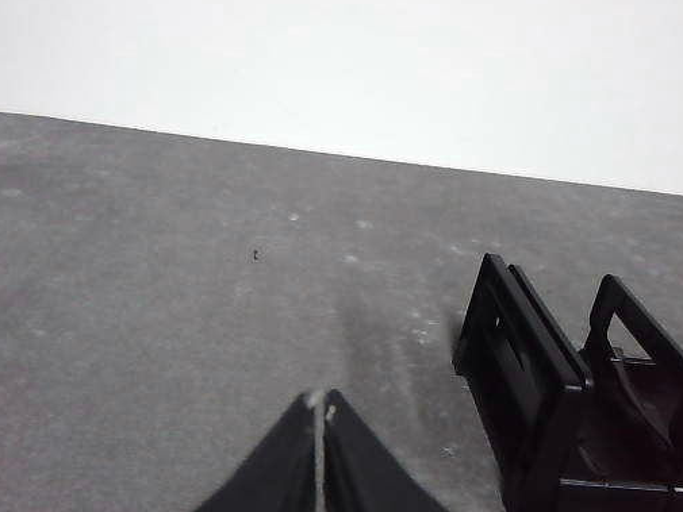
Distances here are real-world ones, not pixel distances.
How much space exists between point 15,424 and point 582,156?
2.263ft

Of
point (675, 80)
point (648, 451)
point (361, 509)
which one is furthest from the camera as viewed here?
point (675, 80)

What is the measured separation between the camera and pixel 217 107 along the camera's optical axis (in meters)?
0.72

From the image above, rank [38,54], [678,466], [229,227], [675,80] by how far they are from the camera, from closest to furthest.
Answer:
[678,466] < [229,227] < [38,54] < [675,80]

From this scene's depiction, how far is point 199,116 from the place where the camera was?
723 millimetres

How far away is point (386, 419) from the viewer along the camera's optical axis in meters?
0.33

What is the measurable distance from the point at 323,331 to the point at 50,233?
0.23 meters

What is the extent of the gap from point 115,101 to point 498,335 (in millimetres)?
558

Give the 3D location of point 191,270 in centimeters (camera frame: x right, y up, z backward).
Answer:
(-11.0, -1.1, -44.4)

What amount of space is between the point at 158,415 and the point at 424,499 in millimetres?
255

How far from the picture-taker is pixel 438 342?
410 mm

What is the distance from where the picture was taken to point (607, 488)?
0.929 feet

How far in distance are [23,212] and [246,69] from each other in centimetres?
31.5

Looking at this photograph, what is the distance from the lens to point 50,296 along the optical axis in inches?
15.30

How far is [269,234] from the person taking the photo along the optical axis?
52.1 cm

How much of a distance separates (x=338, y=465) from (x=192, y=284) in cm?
35.2

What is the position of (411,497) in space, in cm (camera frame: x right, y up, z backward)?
(0.9, -3.2, -8.2)

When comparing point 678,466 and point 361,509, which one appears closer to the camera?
point 361,509

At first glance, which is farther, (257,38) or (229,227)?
(257,38)

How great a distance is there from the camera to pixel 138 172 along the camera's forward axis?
23.71 inches

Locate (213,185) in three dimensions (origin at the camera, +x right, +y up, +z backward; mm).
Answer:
(-126, 69, -601)

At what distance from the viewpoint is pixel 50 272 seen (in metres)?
0.41
